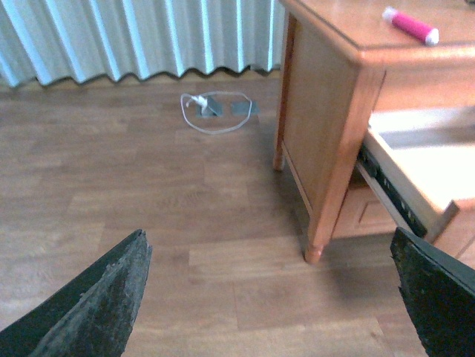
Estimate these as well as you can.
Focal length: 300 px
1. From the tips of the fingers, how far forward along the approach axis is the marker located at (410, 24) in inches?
14.4
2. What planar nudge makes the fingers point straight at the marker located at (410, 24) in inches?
right 8.7 / up 2.1
